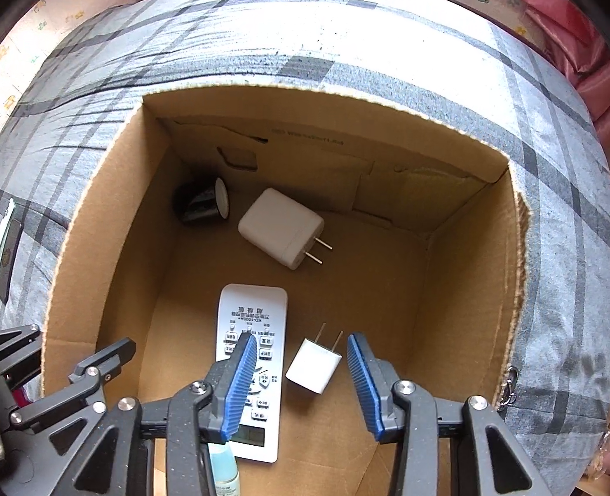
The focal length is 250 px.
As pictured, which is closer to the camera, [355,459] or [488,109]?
[355,459]

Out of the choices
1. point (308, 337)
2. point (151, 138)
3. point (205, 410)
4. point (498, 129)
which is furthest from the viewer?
point (498, 129)

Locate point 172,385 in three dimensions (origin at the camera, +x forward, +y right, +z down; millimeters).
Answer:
(167, -111, 111)

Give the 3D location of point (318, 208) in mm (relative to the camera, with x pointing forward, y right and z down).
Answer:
(202, 11, -31)

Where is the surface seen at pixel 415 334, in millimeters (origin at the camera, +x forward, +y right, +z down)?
(168, 83, 63)

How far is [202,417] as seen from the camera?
60mm

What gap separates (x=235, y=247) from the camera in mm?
197

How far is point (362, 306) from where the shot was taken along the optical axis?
0.181m

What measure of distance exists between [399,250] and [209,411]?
0.567 feet

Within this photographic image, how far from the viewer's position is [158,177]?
0.509ft

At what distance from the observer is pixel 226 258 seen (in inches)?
7.65

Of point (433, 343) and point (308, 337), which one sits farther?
point (308, 337)

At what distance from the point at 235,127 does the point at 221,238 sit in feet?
0.309

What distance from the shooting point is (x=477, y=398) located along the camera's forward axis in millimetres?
62

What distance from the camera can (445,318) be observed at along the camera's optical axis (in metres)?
0.131

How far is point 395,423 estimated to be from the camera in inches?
2.36

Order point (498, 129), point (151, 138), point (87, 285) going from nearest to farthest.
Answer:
point (87, 285)
point (151, 138)
point (498, 129)

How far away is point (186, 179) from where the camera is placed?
0.190m

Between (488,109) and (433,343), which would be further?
(488,109)

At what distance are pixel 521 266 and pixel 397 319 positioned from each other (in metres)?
0.114

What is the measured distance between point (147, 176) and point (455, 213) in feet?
0.671

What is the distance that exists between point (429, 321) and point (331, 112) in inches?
5.55

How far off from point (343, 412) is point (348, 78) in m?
0.336
